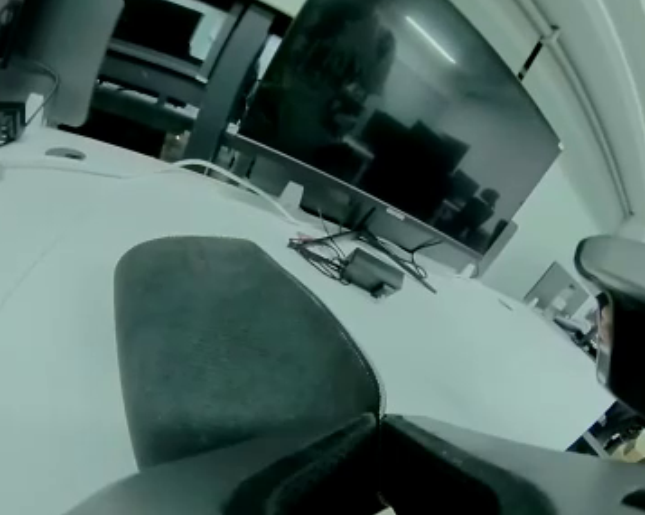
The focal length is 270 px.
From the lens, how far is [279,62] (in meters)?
0.337

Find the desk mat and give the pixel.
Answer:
(230,344)

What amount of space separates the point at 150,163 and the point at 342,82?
1.177ft

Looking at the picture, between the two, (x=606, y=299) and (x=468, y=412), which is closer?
(x=606, y=299)

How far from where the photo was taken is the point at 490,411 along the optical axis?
0.269 m

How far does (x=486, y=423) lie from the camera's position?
24.6 centimetres

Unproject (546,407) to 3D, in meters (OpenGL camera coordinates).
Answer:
(0.378, -0.255, -0.326)

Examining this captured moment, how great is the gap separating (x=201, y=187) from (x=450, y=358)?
498mm

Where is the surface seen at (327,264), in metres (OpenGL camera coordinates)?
(0.008, -0.011, -0.425)

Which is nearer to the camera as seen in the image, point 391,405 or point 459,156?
point 391,405

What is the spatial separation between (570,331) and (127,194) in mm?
1809

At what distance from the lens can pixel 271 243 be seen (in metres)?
0.412

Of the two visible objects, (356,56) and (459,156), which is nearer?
(356,56)

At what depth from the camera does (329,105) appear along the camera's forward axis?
0.380 m

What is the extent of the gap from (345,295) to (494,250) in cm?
67.9

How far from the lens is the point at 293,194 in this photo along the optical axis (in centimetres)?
56.3

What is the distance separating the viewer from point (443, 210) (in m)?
0.521

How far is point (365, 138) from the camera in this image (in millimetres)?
416
